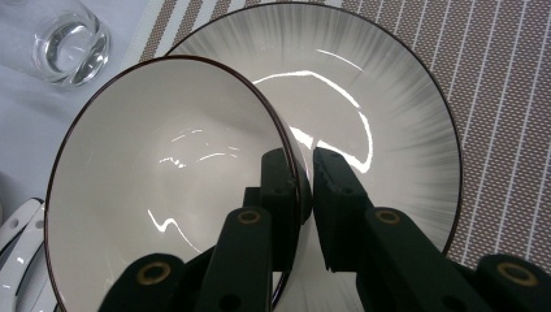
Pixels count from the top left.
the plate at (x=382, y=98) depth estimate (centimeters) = 15.4
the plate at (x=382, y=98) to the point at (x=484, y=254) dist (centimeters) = 9.4
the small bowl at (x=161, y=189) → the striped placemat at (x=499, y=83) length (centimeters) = 19.7
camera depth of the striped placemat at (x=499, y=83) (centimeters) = 15.4
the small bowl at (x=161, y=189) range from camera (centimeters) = 16.0
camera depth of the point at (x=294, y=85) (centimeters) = 17.5
